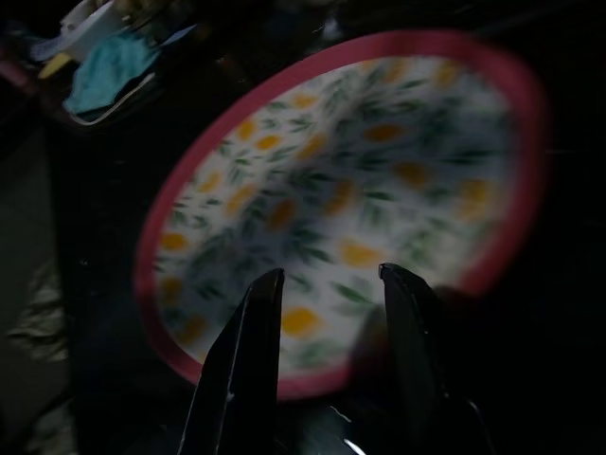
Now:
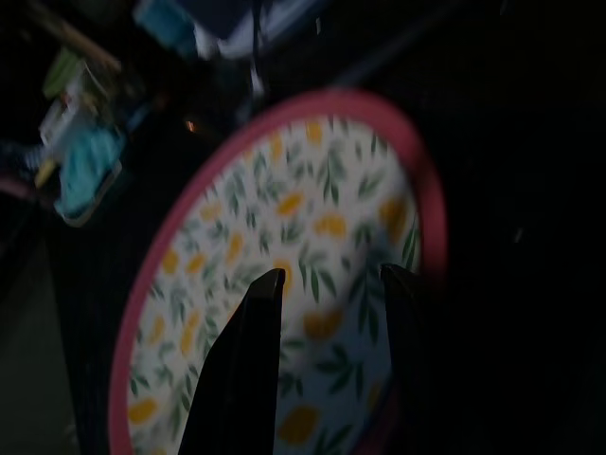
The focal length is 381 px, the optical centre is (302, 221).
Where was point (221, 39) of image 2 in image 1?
out of view
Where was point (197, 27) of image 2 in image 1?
out of view
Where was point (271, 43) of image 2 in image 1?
out of view
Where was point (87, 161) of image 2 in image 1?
[112, 66]
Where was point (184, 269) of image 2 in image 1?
[219, 184]
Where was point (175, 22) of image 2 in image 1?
out of view
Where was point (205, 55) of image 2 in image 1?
out of view
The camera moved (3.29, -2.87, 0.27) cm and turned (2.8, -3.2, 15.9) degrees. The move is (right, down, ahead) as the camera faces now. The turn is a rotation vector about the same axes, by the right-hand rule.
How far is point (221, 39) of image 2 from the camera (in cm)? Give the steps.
In image 1: out of view, so can't triangulate
Depth by eye ≈ 36.6 cm
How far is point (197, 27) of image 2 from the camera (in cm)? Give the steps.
In image 1: out of view, so can't triangulate
Depth by eye ≈ 35.7 cm
